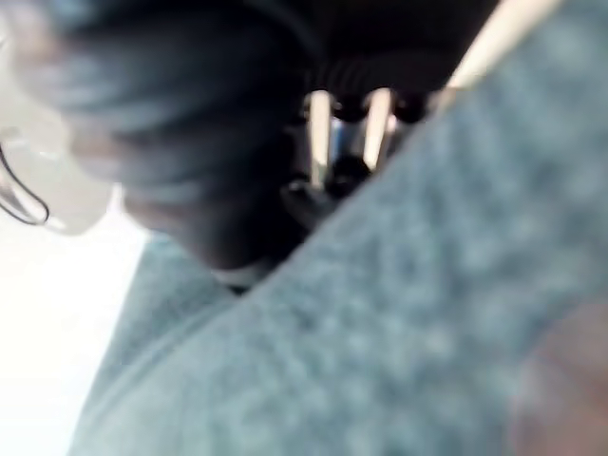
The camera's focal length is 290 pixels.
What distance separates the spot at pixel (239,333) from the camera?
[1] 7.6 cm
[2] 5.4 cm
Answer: 1
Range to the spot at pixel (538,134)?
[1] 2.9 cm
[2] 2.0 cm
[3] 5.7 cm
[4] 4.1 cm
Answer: 3
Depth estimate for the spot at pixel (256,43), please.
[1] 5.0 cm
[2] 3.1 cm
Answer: 1
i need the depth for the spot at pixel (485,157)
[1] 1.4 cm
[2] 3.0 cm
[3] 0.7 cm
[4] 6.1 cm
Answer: 4
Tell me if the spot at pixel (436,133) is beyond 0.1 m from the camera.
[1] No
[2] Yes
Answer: 1
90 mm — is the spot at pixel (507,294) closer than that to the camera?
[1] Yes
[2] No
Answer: 1
